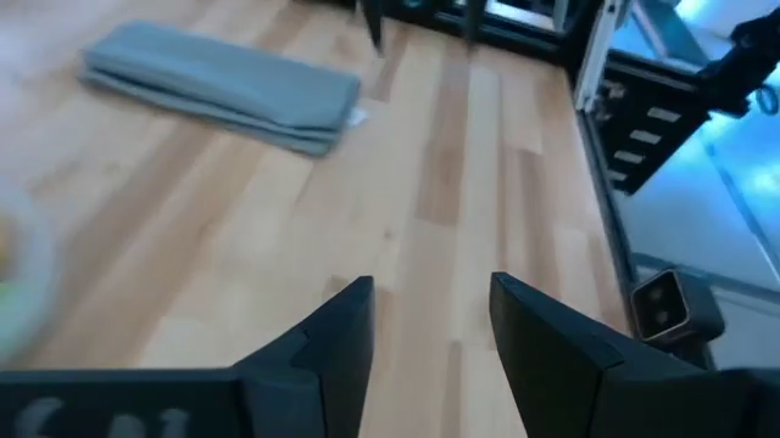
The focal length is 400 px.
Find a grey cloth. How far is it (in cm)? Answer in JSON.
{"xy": [277, 99], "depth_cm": 37.2}
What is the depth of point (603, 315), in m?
0.303
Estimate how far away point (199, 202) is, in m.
0.294
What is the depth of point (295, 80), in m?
0.396
